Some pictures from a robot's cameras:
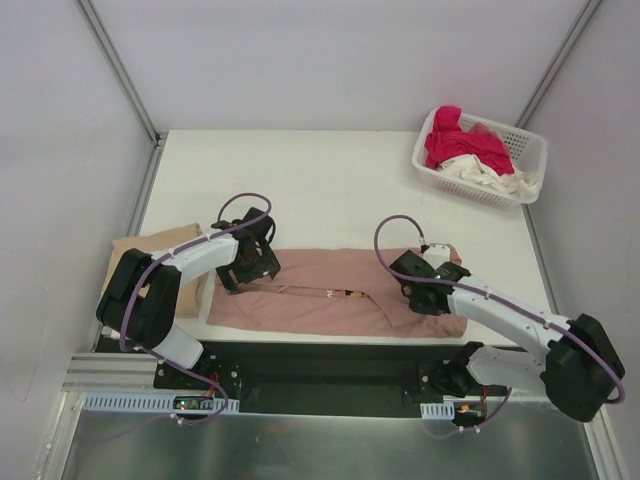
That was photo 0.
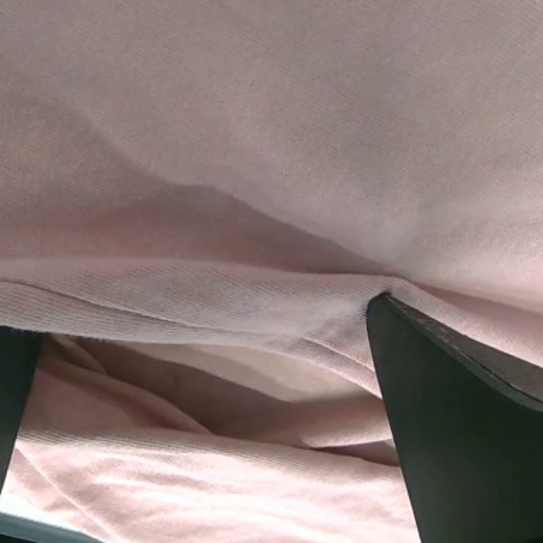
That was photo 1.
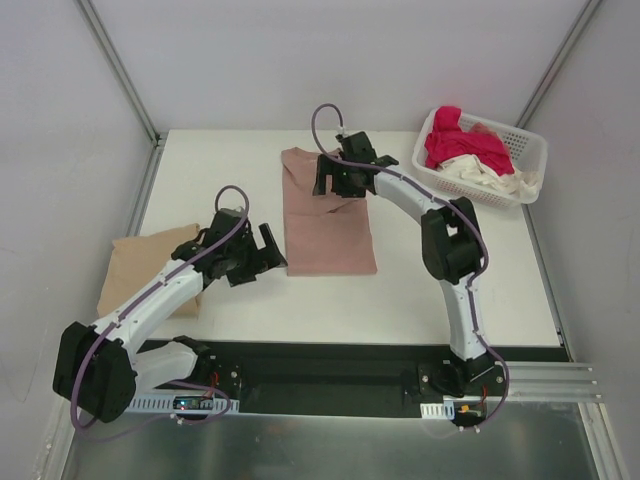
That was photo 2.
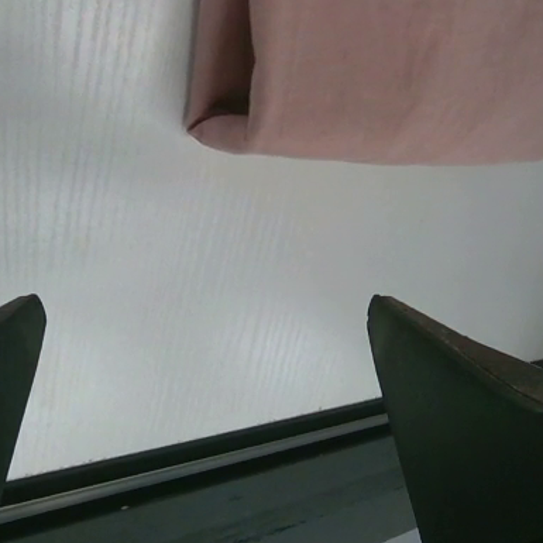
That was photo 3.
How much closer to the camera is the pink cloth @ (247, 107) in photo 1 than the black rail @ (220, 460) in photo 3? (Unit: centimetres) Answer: 20.9
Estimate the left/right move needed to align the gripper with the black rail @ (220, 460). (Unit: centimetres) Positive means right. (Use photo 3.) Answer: 0.9
